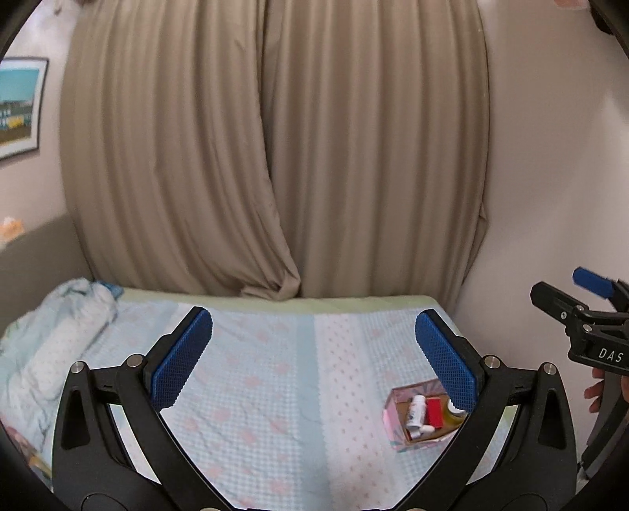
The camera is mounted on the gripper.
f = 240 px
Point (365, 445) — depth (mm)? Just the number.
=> 444
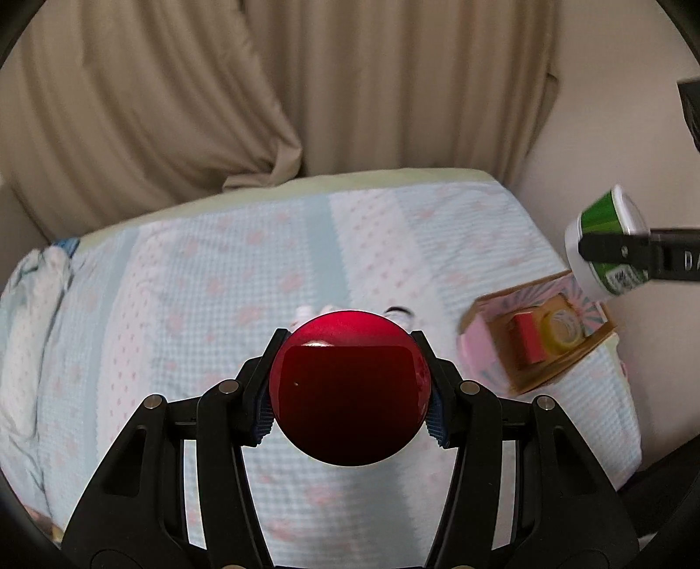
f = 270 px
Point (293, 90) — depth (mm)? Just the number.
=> 609
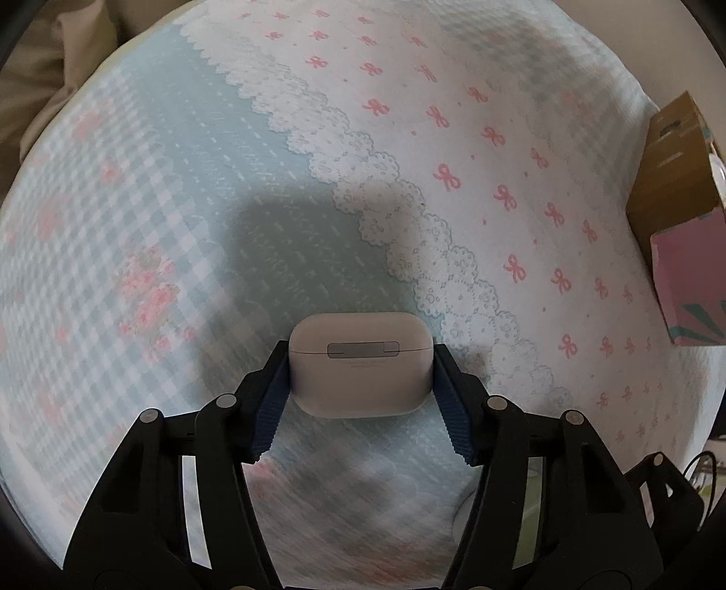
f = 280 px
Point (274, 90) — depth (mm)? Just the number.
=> 108
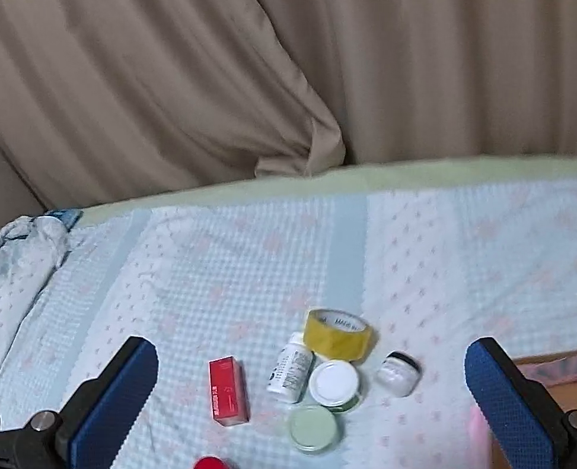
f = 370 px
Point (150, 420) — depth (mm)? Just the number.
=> 547
